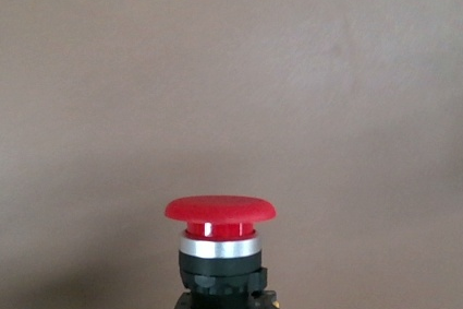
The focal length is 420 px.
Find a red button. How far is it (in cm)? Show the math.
Position in the image: (216, 218)
Edges: (171, 218), (271, 218)
Size in pixels = 271 - 171 = 100 px
Real size ~ 3.4 cm
Distance = focal length * real size / size in pixels = 420 * 3.4 / 100 = 14.3 cm
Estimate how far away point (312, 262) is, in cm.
34.9
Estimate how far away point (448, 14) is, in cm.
31.9
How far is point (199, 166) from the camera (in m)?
0.328
